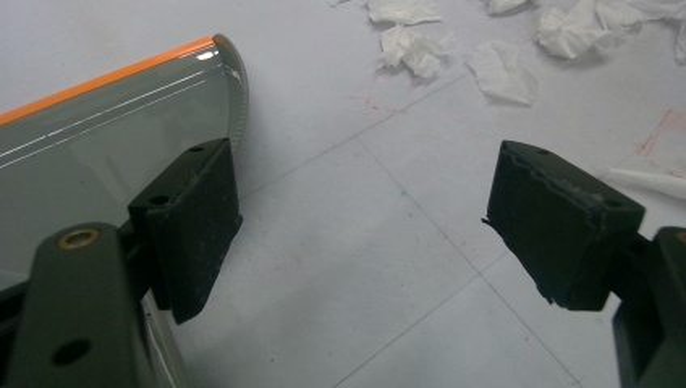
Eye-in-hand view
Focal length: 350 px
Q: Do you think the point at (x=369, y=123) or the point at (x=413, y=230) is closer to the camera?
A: The point at (x=413, y=230)
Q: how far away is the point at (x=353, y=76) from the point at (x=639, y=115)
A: 161mm
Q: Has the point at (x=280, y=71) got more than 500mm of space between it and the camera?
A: No
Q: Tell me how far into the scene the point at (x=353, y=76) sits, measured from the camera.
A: 212mm
